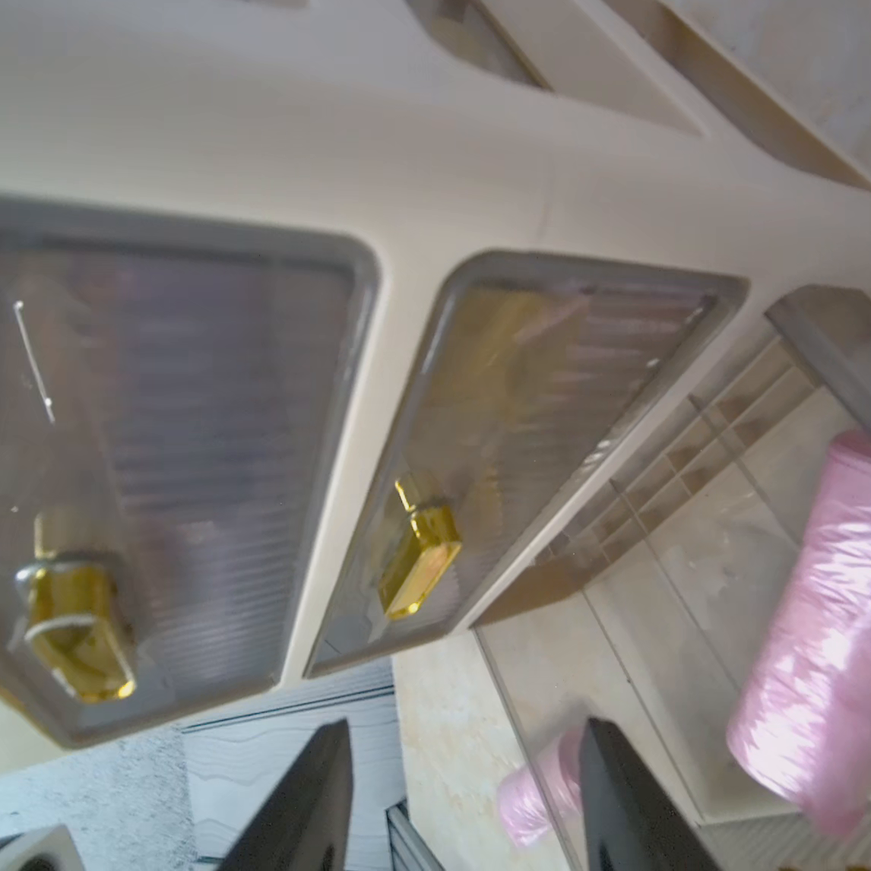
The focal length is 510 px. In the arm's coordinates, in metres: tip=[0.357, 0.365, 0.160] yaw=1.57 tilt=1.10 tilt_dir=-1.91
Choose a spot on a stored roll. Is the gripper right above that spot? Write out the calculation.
Stored roll: at (854, 612)
Spot straight below the gripper: (788, 613)
Offset right in the image ≈ 0.016 m
Offset up in the image ≈ 0.007 m
Image right, in the arm's axes = (cos(yaw), sin(yaw)) = (cos(1.57), sin(1.57)) = (0.001, 1.000)
Image up, in the arm's axes = (-sin(yaw), cos(yaw)) = (-1.000, 0.001)
Move = offset right × image right + offset up × image up = 0.016 × (0.001, 1.000) + 0.007 × (-1.000, 0.001) = (-0.007, 0.016) m
Target = tip + move = (0.357, 0.365) + (-0.007, 0.016) = (0.350, 0.381) m
Length of the move = √((-0.007)² + 0.016²) = 0.017 m
Lined up (within 0.02 m)? 0.017 < 0.02, so yes
